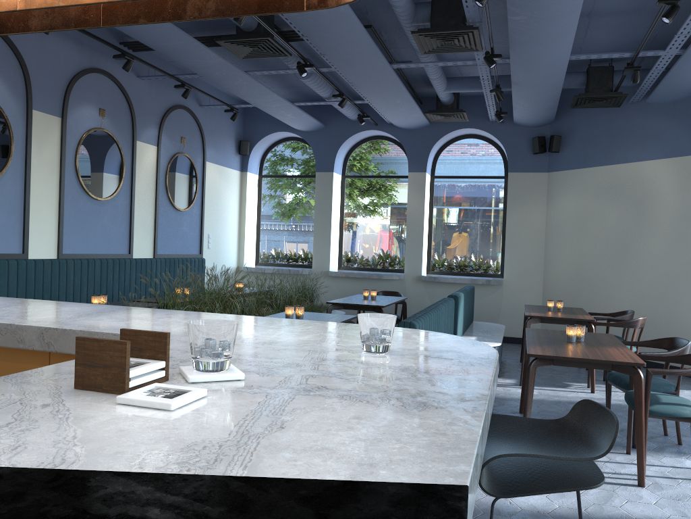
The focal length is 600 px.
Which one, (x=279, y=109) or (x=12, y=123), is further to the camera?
(x=279, y=109)

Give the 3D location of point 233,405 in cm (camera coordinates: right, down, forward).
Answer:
(-20, 26, 106)

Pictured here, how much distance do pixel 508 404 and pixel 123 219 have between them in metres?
5.13

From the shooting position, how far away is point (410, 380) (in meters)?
1.33

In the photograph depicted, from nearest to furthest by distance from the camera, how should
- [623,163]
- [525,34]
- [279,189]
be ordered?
[525,34] → [623,163] → [279,189]

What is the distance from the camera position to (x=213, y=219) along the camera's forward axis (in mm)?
9806

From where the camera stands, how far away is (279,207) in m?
11.0

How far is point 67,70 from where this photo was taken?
6.57 m

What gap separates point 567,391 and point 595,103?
12.6ft

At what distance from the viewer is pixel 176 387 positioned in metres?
1.12

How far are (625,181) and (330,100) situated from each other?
424 cm

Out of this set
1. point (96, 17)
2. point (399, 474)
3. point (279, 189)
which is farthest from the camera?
point (279, 189)

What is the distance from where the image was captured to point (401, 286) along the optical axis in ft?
32.5

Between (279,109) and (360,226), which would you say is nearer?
(279,109)

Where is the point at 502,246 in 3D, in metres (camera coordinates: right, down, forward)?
(2.60, -0.22, 9.90)

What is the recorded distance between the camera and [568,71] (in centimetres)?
810

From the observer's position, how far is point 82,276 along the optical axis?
22.4 ft

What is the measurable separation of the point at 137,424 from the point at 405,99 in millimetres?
7611

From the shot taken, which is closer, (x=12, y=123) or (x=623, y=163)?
(x=12, y=123)

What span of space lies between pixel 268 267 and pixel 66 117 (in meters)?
4.48

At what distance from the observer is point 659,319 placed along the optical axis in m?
7.58

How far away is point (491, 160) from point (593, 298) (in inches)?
113

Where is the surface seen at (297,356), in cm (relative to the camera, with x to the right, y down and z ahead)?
(-12, 25, 156)
